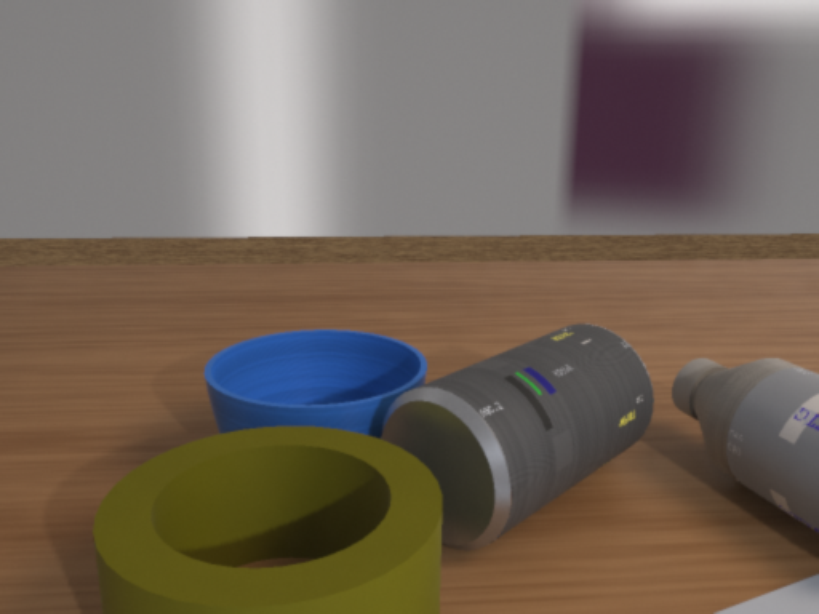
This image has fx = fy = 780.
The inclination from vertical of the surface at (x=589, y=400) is 33 degrees.
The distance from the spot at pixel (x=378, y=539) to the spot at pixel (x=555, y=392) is 4.5 inches.
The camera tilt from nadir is 74 degrees.
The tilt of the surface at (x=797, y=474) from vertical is 4 degrees.
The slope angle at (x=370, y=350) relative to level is 82 degrees.
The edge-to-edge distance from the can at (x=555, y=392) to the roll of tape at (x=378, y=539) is 0.6 inches.
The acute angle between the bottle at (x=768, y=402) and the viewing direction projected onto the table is 21 degrees.
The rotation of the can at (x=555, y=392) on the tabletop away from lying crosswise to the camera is 47 degrees.
